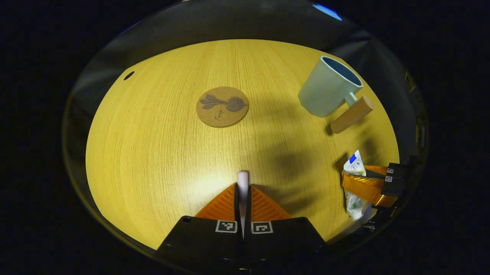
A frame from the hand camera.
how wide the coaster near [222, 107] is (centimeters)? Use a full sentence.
Measured across, the coaster near [222, 107] comes to 8.4 cm.

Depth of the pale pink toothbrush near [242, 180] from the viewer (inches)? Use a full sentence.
The distance between the lens and the pale pink toothbrush near [242, 180] is 5.5 in.

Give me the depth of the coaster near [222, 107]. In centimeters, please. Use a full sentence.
Seen from the camera, the coaster near [222, 107] lies at a depth of 18.0 cm.

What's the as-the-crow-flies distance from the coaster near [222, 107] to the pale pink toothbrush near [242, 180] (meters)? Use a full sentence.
The distance from the coaster near [222, 107] to the pale pink toothbrush near [242, 180] is 0.123 m.

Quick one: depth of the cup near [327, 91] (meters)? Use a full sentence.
The z-distance from the camera to the cup near [327, 91] is 0.123 m.

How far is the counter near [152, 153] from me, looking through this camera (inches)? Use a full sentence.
The counter near [152, 153] appears at a camera distance of 6.0 in.

